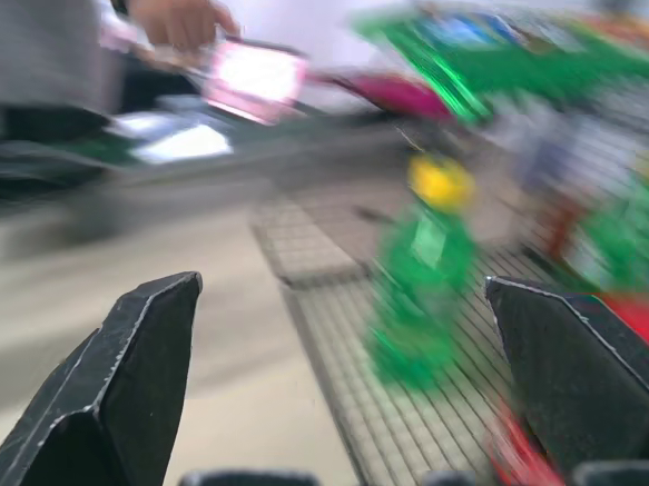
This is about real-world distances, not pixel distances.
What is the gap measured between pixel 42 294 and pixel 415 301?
12.21 inches

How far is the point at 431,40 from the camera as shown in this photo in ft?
0.763

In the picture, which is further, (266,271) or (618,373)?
(266,271)

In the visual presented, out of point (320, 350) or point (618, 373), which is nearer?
point (618, 373)

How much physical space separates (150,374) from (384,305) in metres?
0.226

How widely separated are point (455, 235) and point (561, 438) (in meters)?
0.192

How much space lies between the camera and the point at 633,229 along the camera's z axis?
295 millimetres

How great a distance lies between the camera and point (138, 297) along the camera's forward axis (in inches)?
3.06

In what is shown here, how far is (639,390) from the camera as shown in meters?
0.062

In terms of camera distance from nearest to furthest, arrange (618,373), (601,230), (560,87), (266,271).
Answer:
(618,373) < (560,87) < (601,230) < (266,271)

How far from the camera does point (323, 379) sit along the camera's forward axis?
0.311m

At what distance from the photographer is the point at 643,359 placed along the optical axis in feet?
0.213

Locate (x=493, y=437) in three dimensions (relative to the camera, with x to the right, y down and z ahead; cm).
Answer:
(10.7, 12.3, 27.9)

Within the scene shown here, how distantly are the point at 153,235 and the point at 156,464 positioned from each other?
1.362 feet

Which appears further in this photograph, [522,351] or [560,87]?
[560,87]

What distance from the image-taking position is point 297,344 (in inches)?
13.31

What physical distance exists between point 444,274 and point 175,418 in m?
0.210

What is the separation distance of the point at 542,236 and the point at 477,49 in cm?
28.5

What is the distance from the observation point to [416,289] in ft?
0.878

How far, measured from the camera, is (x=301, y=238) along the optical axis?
1.524ft

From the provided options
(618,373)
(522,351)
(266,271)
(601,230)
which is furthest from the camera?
(266,271)

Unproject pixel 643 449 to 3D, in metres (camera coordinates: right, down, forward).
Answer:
(0.044, 0.028, 0.061)

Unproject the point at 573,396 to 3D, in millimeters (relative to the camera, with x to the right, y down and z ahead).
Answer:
(42, 26, 74)
